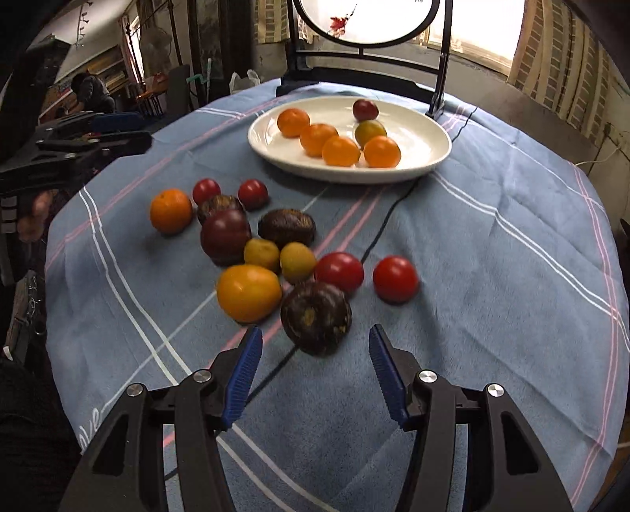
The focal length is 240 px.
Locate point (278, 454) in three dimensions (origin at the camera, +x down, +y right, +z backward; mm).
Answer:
(103, -21, -105)

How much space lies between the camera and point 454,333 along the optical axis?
0.133m

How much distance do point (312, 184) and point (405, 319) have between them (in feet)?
0.529

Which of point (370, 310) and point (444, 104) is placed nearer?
point (370, 310)

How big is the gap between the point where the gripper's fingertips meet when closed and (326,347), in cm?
1.0

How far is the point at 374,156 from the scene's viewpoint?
22.1 cm

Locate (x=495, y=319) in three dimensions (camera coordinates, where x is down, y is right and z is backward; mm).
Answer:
(39, 137, -145)

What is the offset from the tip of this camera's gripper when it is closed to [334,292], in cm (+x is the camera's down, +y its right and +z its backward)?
(-2.3, 0.9, -0.6)

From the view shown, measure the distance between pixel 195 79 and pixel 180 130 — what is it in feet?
5.197

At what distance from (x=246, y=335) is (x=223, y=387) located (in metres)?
0.035

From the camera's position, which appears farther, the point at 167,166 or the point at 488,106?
the point at 488,106

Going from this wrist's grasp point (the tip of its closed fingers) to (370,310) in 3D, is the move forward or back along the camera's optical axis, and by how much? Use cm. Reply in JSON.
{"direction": "forward", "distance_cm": 2.8}

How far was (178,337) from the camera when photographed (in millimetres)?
147

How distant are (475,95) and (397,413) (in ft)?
3.883

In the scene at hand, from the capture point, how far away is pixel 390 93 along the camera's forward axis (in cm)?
37.6

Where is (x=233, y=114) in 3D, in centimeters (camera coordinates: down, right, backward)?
(-29.7, -16.1, -38.0)

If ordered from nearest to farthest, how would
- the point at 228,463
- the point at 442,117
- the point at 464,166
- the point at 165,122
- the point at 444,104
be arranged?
1. the point at 228,463
2. the point at 464,166
3. the point at 442,117
4. the point at 444,104
5. the point at 165,122

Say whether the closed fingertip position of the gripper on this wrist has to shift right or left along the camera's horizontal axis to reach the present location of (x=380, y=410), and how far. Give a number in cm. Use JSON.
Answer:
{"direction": "right", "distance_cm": 3.6}

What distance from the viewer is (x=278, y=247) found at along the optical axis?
17.2 cm

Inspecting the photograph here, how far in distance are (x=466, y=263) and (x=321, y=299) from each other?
13.0 cm

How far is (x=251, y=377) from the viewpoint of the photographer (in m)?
0.096

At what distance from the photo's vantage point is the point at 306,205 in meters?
0.220

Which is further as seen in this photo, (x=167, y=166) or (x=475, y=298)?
(x=167, y=166)

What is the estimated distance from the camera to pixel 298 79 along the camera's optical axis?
0.455 m

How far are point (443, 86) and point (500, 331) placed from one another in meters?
0.426

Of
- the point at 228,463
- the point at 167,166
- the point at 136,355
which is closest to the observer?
the point at 228,463

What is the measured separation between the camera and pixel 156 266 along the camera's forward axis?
0.604 ft
